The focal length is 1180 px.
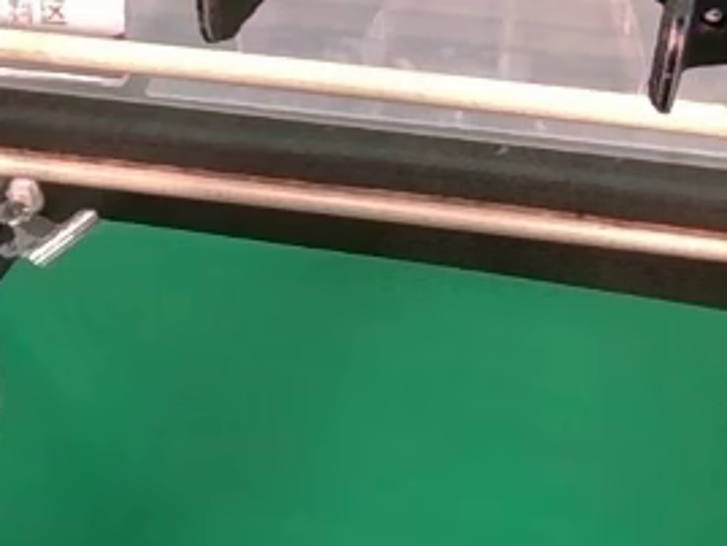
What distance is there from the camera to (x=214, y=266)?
77.0 cm

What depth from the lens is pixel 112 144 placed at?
3.283ft

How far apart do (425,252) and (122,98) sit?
0.296 metres

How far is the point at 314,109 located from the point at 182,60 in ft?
0.405

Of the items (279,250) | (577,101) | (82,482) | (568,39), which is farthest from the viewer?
(568,39)

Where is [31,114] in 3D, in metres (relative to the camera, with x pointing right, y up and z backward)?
(-0.288, 0.137, -1.002)

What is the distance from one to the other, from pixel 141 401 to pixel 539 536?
0.754 ft

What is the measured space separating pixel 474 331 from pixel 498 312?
0.087 ft

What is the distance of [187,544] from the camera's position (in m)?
0.578

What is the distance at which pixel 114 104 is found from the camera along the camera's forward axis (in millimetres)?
1013

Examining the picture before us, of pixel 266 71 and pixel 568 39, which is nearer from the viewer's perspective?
pixel 266 71

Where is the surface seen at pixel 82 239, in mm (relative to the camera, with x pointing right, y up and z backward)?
(-189, 23, -780)

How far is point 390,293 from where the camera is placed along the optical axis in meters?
0.767

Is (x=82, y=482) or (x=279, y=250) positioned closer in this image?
(x=82, y=482)

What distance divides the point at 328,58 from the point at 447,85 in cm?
17.0

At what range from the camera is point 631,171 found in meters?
0.990

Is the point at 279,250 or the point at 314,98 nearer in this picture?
the point at 279,250

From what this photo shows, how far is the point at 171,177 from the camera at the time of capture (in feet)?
3.291

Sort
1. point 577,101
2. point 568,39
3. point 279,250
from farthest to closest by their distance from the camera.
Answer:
1. point 568,39
2. point 577,101
3. point 279,250

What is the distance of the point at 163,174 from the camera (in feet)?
3.296

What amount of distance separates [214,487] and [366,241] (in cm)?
44.3

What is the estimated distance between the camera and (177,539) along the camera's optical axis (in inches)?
22.80

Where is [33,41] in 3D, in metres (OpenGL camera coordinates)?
(-0.278, 0.195, -0.976)
